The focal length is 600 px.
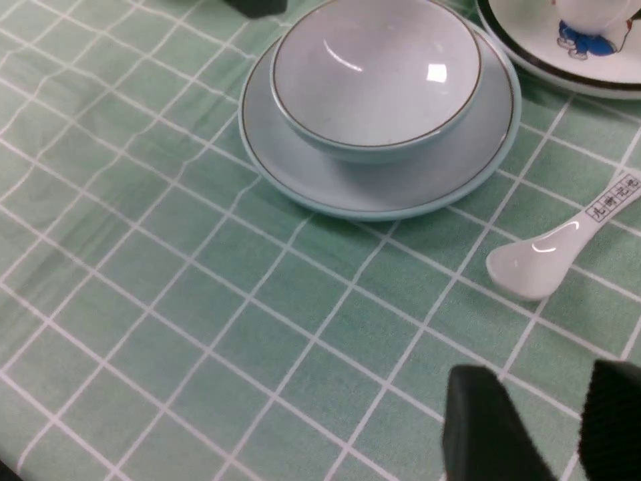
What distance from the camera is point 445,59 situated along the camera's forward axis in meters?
0.379

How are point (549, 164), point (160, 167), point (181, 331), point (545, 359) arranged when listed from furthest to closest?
point (160, 167) > point (549, 164) > point (181, 331) > point (545, 359)

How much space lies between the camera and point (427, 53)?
1.258 feet

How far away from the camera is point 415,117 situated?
1.181 ft

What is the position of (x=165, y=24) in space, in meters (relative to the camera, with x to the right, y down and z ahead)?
(-0.123, -0.172, 0.487)

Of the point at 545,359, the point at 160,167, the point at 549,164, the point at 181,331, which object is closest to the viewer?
the point at 545,359

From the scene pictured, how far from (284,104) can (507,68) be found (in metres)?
0.151

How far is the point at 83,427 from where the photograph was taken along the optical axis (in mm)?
336

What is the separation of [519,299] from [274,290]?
0.143m

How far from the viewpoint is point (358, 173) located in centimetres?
38.9

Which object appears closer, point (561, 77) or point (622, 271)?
point (622, 271)

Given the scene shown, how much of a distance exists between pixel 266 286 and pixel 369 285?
0.206 feet

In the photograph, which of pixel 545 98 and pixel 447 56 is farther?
pixel 545 98

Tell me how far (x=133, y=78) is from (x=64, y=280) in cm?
16.9

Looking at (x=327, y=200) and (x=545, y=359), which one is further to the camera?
(x=327, y=200)

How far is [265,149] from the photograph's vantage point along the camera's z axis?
39.8 cm

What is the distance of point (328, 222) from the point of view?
0.384m

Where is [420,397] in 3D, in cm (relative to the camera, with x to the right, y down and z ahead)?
(5.4, 8.5, 32.6)

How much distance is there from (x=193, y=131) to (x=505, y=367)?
10.29 inches

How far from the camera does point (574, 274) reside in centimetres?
35.1

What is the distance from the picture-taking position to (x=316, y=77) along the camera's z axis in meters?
0.387

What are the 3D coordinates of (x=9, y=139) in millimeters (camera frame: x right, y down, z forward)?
(-227, -73, 445)

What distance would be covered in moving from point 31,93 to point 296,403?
12.59 inches
